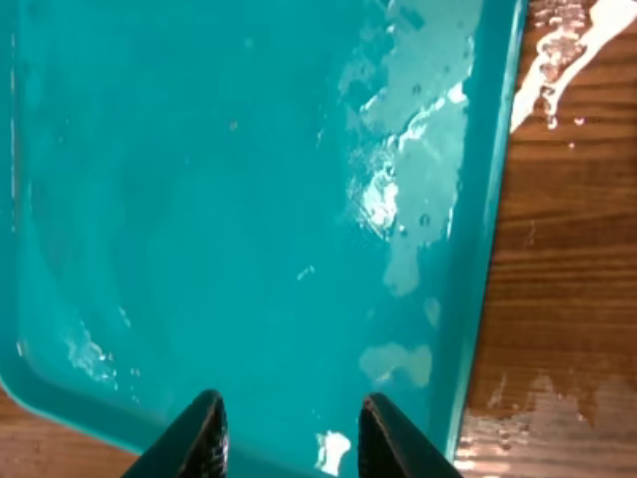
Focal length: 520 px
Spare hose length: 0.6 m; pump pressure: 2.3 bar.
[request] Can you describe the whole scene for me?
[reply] A shallow teal tray with rounded corners sits on a brown wooden surface. There are wet, shiny patches and droplets in the tray and on the wood beside it. Two dark gripper fingers reach in from the bottom of the picture.
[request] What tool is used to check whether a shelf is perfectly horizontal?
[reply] A spirit level
[request] Looking at this frame, how far are the fingertips from the tray seen at (247, 153), in centimetres? Just the number.
[reply] 18
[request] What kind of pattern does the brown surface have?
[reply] It has a streaky wood grain pattern with darker and lighter brown lines.
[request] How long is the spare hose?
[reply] 0.6 m
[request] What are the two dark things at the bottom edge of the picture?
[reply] They are the ribbed black fingers of a gripper.
